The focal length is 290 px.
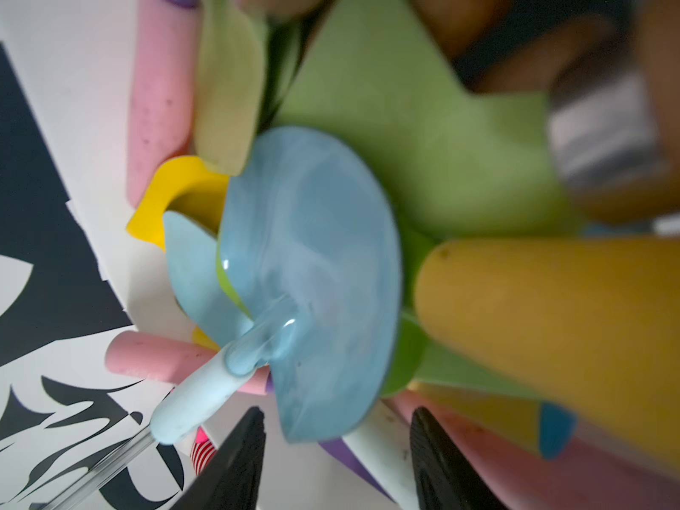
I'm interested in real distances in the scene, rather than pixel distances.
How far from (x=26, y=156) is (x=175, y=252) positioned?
0.145m

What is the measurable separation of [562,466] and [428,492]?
3.5cm

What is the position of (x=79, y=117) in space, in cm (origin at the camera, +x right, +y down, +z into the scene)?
(-10.6, -5.2, 11.7)

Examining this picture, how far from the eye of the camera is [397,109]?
0.158ft

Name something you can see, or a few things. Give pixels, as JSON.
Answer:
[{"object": "light blue shovel", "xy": [311, 282]}]

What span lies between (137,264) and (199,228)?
0.099m

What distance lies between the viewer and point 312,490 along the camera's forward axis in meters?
0.184

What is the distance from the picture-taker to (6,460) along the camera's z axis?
38.4 cm

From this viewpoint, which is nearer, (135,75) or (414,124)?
(414,124)

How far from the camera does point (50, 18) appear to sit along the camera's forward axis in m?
0.093

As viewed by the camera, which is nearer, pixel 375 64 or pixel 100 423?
pixel 375 64

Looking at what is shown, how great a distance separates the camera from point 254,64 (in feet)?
0.209

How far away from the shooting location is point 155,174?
115 mm

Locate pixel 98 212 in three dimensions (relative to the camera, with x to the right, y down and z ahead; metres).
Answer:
(-0.129, -0.021, 0.153)

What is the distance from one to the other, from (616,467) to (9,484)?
2.338 ft

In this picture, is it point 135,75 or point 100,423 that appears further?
point 100,423

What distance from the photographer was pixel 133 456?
628mm

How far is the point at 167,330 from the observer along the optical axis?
0.632 ft
